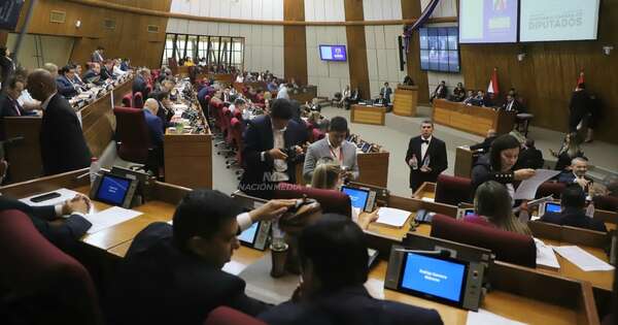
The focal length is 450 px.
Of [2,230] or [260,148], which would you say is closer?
[2,230]

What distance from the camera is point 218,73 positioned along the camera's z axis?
18688 mm

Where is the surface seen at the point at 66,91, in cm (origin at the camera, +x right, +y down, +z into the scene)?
(-375, -110, 690)

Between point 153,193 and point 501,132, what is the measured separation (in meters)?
9.22

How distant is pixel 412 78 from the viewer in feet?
52.3

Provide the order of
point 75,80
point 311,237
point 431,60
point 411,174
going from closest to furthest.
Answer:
point 311,237, point 411,174, point 75,80, point 431,60

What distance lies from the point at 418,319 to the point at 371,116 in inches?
506

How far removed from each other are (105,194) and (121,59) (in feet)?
42.4

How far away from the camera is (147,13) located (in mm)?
16016

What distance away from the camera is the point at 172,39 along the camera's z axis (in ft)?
61.2

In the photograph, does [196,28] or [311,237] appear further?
[196,28]

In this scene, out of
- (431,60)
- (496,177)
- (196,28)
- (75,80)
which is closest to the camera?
(496,177)

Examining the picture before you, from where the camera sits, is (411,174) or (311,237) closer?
(311,237)

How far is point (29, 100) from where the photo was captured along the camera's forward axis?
561cm

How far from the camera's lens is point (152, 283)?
1.50m

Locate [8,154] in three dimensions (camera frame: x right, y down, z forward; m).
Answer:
(-2.87, -0.08, 4.26)

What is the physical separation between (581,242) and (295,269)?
213 centimetres

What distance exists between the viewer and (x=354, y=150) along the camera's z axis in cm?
391

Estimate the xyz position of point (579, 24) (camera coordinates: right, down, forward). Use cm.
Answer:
(553, -282, 912)

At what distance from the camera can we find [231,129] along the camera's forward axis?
777 cm

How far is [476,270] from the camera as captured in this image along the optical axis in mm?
1899

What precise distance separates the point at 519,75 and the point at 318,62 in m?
9.86

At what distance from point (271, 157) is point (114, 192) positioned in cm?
112
